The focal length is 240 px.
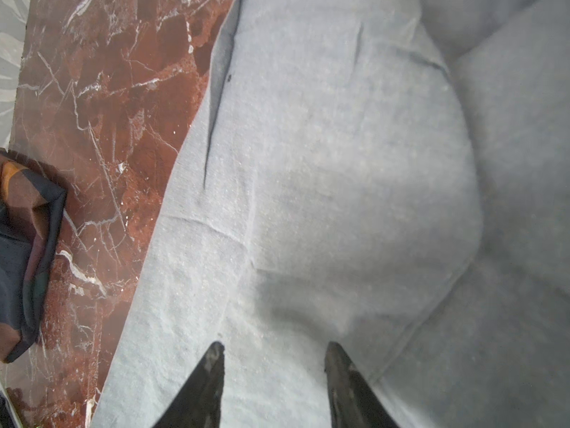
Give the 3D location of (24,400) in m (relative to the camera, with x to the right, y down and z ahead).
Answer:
(-0.354, 0.237, 0.303)

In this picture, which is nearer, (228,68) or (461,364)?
(461,364)

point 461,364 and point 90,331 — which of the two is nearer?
point 461,364

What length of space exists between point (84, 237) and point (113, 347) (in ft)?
0.38

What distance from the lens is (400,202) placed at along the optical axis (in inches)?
3.65

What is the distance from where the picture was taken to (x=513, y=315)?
0.269 ft

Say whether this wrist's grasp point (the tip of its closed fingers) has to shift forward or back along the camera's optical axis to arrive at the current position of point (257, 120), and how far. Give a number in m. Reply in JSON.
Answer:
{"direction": "forward", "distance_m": 0.031}

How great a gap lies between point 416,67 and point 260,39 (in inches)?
3.14

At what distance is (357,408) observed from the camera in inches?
2.48

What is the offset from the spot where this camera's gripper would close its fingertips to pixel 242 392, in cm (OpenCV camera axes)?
(-1.6, 3.6, 3.0)

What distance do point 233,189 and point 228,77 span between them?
0.06 m

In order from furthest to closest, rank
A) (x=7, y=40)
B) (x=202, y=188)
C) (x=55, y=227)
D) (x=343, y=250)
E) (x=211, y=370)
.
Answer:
(x=7, y=40), (x=55, y=227), (x=202, y=188), (x=343, y=250), (x=211, y=370)

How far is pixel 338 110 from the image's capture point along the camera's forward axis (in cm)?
10.1

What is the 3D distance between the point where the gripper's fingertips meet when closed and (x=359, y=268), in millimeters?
48

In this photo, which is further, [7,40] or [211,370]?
[7,40]

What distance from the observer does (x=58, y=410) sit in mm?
256

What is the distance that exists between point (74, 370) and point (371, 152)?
34.8 cm

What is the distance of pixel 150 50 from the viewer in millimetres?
214

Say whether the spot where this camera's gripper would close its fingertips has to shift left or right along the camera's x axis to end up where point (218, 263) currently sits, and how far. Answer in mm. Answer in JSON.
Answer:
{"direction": "left", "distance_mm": 34}

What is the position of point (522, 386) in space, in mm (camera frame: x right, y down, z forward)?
(73, 50, 78)

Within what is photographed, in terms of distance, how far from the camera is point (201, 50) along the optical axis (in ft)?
0.60

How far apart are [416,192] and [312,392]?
0.09 meters

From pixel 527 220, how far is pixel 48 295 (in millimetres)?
438

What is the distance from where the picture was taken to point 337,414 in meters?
0.08

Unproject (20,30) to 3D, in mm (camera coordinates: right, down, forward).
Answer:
(-504, -327, 431)

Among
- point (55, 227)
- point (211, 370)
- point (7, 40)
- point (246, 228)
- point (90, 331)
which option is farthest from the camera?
point (7, 40)

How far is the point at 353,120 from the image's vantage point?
3.88 inches
